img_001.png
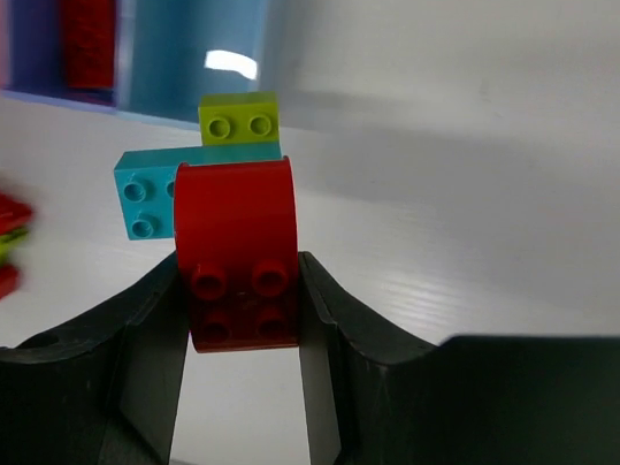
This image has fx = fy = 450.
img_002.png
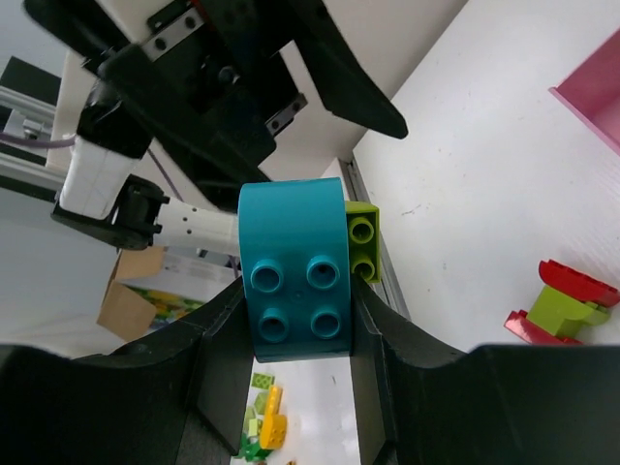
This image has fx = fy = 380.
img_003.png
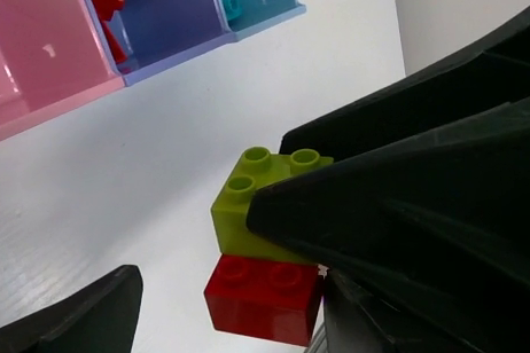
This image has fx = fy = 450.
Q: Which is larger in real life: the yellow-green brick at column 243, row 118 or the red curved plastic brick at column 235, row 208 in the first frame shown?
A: the red curved plastic brick
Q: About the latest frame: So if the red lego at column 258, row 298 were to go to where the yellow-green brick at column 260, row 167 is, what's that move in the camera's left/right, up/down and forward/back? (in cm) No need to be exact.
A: 0 cm to the right, then 4 cm up, then 1 cm forward
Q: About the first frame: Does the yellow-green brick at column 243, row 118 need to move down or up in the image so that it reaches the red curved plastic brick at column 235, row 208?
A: down
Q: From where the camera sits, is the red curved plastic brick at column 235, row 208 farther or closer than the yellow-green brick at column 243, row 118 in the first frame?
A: closer
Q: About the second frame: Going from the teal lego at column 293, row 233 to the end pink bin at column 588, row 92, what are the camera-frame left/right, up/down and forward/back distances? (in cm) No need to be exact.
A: 28 cm to the right, then 14 cm up, then 27 cm forward
